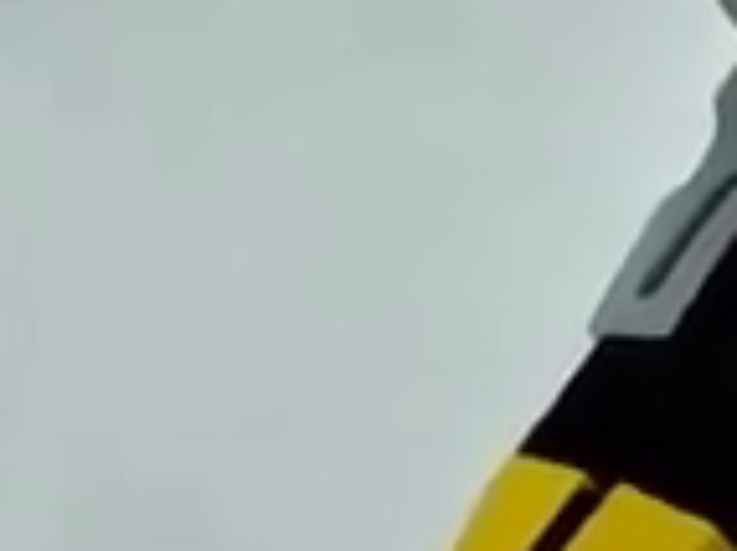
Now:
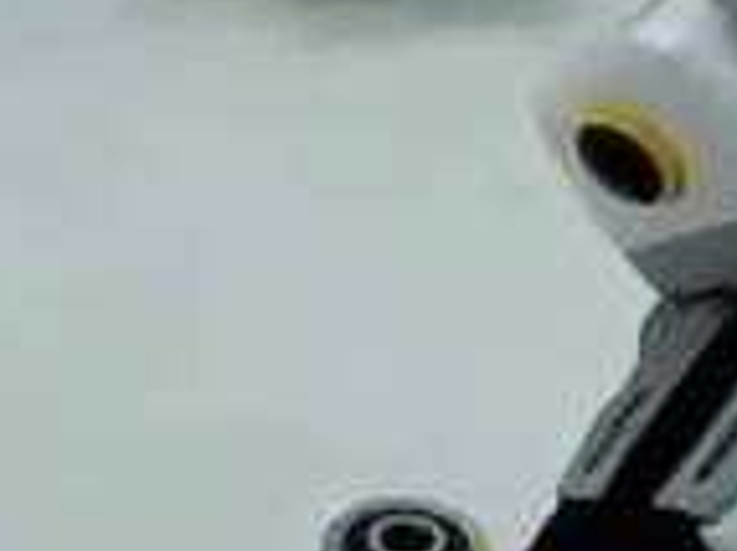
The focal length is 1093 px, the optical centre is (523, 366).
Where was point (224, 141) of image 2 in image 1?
[10, 94]
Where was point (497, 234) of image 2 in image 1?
[406, 159]
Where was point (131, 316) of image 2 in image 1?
out of view
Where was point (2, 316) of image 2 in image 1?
out of view
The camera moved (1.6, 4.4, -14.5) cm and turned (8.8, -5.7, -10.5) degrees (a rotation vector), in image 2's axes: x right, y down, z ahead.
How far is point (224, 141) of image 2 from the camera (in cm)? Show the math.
Same point in image 1: (10, 94)
Lens distortion: too large to triangulate
Depth ~ 56.3 cm
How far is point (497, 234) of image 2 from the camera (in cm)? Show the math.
Same point in image 1: (406, 159)
Lens distortion: small
Corrected for the turn = (406, 159) rotated by (-8.8, 5.7, 10.5) degrees = (539, 321)
Shift in y = 321 - 234 = 87 px
Pixels from centre = 321 - 366 = -45 px
Depth = (focal length * move down - pixels from centre * move ahead) / shift = (1093 * 4.4 - (-45) * (-14.5)) / 87 = (4809.2 - 652.5) / 87 = 4156.7 / 87 = 47.8 cm
